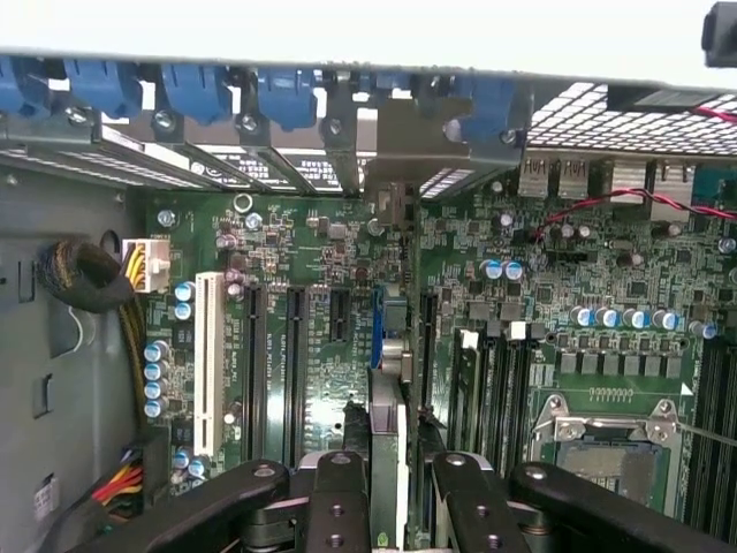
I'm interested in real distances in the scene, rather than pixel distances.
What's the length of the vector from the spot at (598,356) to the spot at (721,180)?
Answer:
approx. 0.099 m
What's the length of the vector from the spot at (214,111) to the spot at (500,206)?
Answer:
approx. 0.152 m
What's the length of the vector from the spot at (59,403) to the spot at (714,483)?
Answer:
approx. 0.304 m
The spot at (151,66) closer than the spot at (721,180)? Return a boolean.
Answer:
true
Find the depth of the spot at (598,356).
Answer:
approx. 0.219 m
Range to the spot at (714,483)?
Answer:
approx. 0.227 m
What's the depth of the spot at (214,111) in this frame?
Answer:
approx. 0.098 m
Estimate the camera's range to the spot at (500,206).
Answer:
approx. 0.215 m
